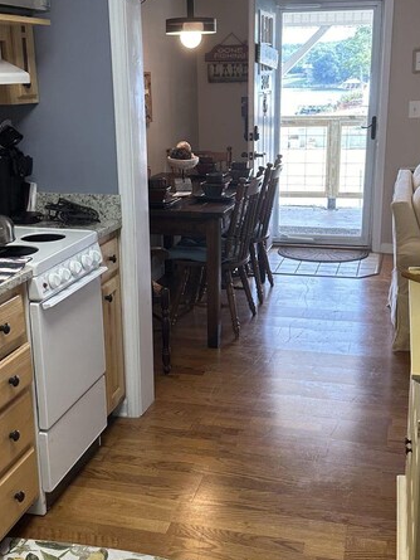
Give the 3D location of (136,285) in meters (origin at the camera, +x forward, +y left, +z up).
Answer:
(3.27, 0.33, -0.02)

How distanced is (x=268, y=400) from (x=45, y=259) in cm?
153

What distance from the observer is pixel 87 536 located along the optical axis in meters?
2.53

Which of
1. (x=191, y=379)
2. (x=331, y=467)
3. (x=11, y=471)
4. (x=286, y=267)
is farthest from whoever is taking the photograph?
(x=286, y=267)

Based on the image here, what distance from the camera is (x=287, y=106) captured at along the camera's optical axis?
22.6 feet

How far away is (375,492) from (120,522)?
97 cm

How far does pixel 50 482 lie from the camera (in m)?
2.61

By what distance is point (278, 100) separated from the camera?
6.65 metres

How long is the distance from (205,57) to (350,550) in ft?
16.6

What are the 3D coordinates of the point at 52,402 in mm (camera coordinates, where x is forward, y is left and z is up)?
(2573, 564, -436)

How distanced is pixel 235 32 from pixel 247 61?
1.02 ft

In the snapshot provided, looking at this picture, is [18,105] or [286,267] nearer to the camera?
[18,105]

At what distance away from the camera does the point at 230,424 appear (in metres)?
3.31

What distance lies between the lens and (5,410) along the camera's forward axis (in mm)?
2319

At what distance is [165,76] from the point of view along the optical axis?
572 centimetres

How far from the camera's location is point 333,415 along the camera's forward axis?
3.36 m

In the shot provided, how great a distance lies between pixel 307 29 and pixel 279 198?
1.62 m

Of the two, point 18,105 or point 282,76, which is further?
point 282,76

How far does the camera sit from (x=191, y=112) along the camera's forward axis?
651cm

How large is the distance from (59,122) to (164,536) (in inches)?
69.3

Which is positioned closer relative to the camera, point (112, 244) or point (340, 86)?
point (112, 244)

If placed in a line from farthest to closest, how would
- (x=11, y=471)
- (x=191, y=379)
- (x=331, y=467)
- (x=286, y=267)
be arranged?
(x=286, y=267) → (x=191, y=379) → (x=331, y=467) → (x=11, y=471)

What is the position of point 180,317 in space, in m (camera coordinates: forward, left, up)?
(4.76, 0.20, -0.25)
